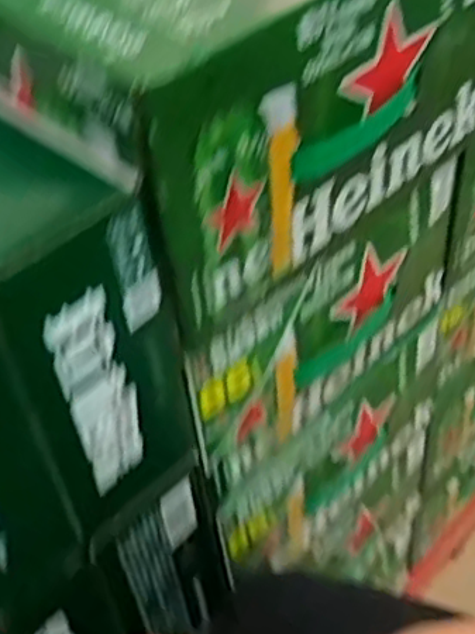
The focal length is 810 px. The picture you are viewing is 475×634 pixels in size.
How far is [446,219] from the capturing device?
2.023 ft

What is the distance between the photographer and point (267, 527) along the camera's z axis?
25.25 inches

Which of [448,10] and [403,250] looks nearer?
[448,10]

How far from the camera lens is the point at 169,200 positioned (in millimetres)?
367

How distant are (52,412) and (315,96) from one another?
0.650 ft

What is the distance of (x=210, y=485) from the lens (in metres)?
0.552

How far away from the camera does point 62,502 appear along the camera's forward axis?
420 millimetres

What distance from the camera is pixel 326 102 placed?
1.321ft

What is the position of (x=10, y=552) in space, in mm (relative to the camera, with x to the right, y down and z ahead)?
(-113, 117, 415)

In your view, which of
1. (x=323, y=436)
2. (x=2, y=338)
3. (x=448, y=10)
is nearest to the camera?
(x=2, y=338)

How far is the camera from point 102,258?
14.18 inches

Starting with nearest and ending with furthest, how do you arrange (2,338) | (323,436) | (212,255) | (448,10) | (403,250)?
1. (2,338)
2. (212,255)
3. (448,10)
4. (403,250)
5. (323,436)

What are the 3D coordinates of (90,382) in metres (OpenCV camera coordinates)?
(-0.070, 0.031, 0.392)

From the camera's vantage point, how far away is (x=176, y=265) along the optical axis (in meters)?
0.394

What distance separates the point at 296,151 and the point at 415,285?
10.39 inches

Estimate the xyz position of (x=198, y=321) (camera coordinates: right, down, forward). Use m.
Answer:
(-0.021, 0.002, 0.429)

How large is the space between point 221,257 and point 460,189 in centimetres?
28.3

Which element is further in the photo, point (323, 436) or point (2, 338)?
point (323, 436)

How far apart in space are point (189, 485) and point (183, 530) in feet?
0.114

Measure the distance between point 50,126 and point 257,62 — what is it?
0.110 metres

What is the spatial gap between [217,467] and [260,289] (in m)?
0.147

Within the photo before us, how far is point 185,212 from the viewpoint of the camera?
1.230 feet

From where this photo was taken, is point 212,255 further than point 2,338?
Yes
